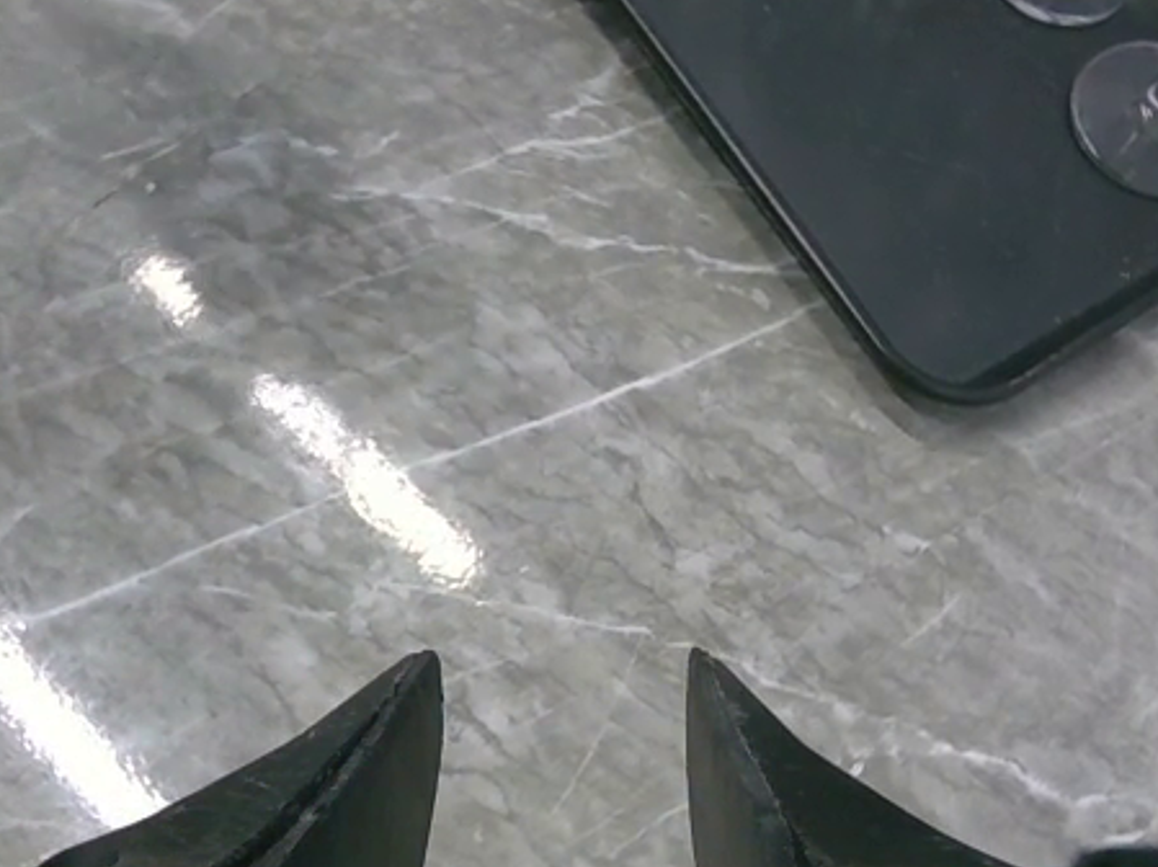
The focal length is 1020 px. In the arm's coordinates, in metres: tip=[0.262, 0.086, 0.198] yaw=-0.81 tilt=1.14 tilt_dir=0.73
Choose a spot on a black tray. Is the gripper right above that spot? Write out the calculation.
Black tray: pixel (888, 119)
Going straight down, the gripper lands at: (544, 764)
Offset right in the image ≈ 0.134 m
Offset up in the image ≈ 0.252 m
Image right, in the arm's axes = (cos(yaw), sin(yaw)) = (cos(-0.81), sin(-0.81)) = (0.689, -0.724)
Image up, in the arm's axes = (-sin(yaw), cos(yaw)) = (0.724, 0.689)
Move = offset right · image right + offset up · image up = 0.134 · (0.689, -0.724) + 0.252 · (0.724, 0.689) = (0.275, 0.077) m
New position = tip + move = (0.262, 0.086) + (0.275, 0.077) = (0.537, 0.163) m
Distance to move = √(0.275² + 0.077²) = 0.286 m
Lined up (within 0.02 m)? 0.286 ≥ 0.02, so no
